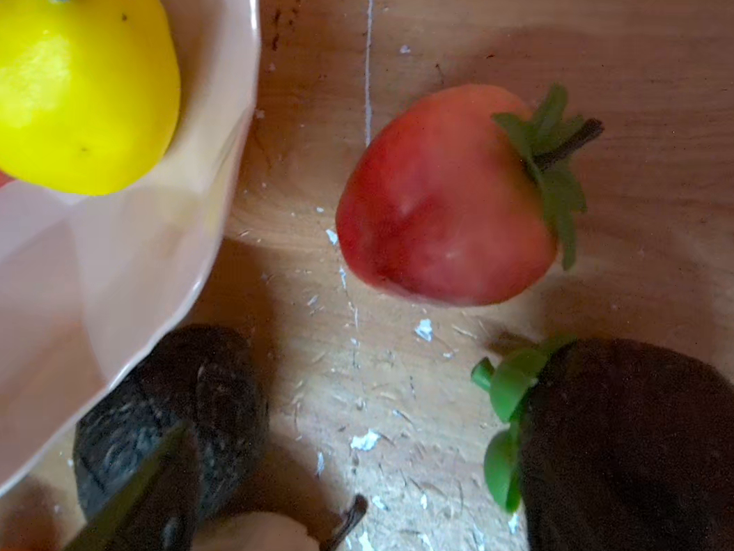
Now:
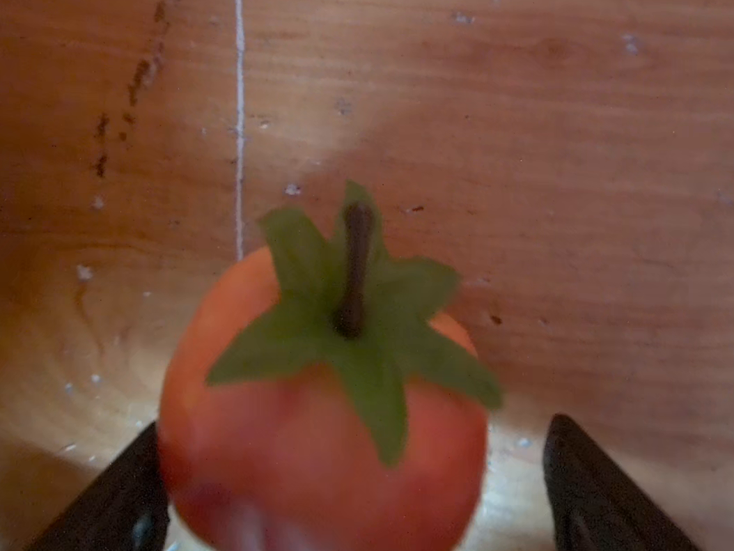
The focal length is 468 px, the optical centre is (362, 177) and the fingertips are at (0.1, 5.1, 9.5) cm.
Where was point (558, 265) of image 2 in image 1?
[588, 87]
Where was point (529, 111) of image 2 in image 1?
out of view
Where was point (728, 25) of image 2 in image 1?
out of view
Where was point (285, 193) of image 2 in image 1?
[400, 52]
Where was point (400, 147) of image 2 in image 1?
[478, 16]
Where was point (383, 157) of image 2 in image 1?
[466, 23]
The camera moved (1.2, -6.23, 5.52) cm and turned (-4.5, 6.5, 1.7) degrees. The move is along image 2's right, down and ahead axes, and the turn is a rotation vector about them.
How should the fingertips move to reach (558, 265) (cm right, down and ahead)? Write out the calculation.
Same point in image 1: (588, 87)
Lens distortion: small
Without the rotation = (588, 87) rotated by (4.5, -6.5, -1.7) degrees = (526, 48)
Disparity in y = 48 - 265 = -217 px
Pixels from centre = 48 - 177 = -129 px
Depth = (focal length * move down - pixels from centre * move ahead) / disparity = (468 * (-6.23) - (-129) * 5.52) / (-217) = (-2915.64 - (-712.08)) / (-217) = -2203.56 / (-217) = 10.2 cm
Right of the camera = (x - centre x) * depth / focal length = (558 - 362) * 10.2 / 468 = 4.3 cm
Down from the camera = (y - centre y) * depth / focal length = (265 - 177) * 10.2 / 468 = 1.9 cm
Offset = (right, down, depth) - fingertips = (4.3, 1.9, 10.2) - (0.1, 5.1, 9.5) = (4.2, -3.2, 0.7) cm
Would closing now pinch that exact spot? no
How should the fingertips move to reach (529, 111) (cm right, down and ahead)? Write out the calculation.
Same point in image 1: out of view, so can't triangulate
Depth ≈ 10.9 cm
Right of the camera = (x - centre x) * depth / focal length = (529 - 362) * 10.9 / 468 = 3.9 cm
Down from the camera = (y - centre y) * depth / focal length = (111 - 177) * 10.9 / 468 = -1.5 cm
Offset = (right, down, depth) - fingertips = (3.9, -1.5, 10.9) - (0.1, 5.1, 9.5) = (3.8, -6.6, 1.4) cm
Would closing now pinch that exact spot? no
